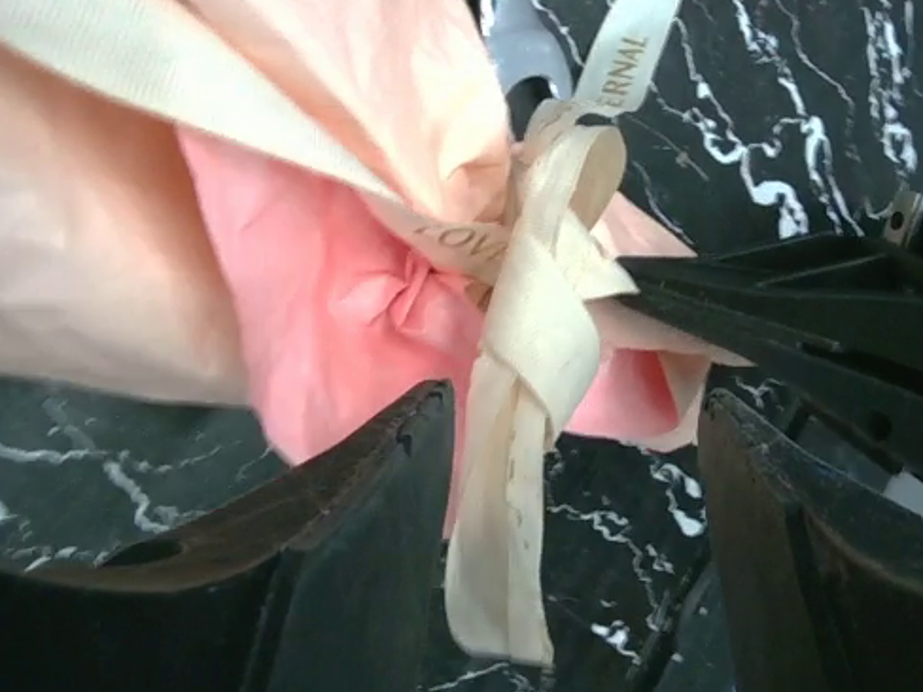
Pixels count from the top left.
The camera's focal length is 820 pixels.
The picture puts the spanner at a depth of 28.3 cm.
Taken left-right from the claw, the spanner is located 1.8 cm left.
